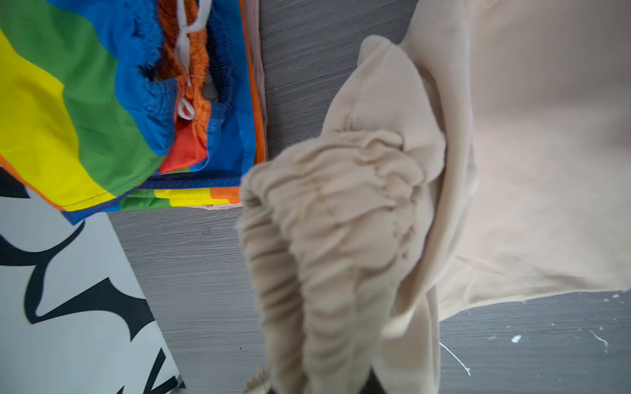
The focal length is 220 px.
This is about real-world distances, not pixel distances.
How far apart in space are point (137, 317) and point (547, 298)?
615 mm

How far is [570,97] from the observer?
180mm

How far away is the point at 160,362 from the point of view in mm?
430

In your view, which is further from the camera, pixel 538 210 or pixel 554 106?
pixel 538 210

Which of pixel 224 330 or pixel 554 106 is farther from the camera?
pixel 224 330

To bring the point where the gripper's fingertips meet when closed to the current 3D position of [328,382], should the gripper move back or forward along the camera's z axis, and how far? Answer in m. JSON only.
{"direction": "back", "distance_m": 0.038}

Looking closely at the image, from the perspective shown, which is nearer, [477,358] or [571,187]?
[571,187]

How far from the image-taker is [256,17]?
0.702 ft

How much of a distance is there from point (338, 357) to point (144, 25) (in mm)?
215

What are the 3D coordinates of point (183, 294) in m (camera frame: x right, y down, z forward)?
(-0.213, 0.150, 0.336)

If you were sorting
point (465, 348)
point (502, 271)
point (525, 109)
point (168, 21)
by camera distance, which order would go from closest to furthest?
1. point (168, 21)
2. point (525, 109)
3. point (502, 271)
4. point (465, 348)

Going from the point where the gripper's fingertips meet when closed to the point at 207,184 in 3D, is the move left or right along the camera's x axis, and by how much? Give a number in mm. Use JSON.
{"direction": "left", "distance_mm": 112}

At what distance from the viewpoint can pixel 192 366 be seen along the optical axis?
0.377m

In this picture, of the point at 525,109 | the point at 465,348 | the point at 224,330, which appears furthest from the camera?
the point at 224,330

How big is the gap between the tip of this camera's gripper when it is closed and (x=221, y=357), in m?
0.371

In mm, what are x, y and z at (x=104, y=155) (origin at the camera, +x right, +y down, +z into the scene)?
(-183, -27, 185)

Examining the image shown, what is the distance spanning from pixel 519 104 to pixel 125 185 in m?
0.343

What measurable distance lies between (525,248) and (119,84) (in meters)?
0.375

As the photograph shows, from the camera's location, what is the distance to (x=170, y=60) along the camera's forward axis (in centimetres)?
16.4

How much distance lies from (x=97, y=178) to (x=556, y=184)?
402mm

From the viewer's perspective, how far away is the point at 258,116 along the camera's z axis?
0.686ft

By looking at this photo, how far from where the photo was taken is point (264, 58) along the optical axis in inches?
8.93

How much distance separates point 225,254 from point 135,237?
145 mm

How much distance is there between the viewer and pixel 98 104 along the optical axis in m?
0.183

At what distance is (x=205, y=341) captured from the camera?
35.4cm

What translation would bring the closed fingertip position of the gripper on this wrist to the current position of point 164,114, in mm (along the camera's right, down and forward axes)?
(-121, -105, 75)

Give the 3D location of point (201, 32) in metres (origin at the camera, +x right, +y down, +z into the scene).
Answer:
(-0.093, -0.112, 0.168)
